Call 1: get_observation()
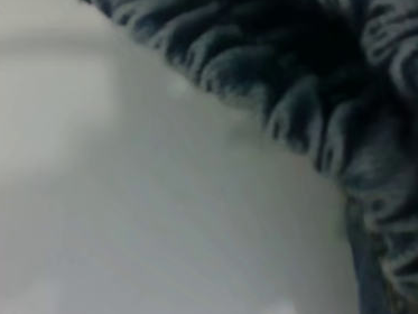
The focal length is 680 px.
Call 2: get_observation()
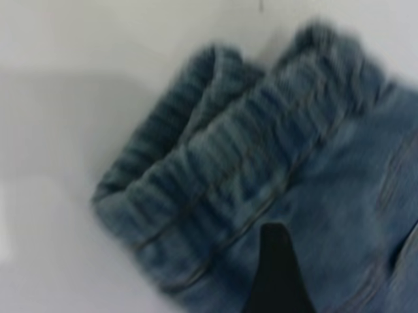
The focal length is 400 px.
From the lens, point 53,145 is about 14cm away.
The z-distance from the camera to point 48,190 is 14cm.
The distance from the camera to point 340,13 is 22cm.
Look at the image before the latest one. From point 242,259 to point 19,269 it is 5cm.
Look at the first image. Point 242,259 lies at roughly 17cm from the camera.
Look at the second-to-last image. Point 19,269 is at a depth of 16cm.
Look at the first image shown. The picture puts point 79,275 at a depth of 17cm.
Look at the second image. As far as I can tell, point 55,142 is 14cm from the camera.
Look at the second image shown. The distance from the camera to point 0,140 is 13cm.
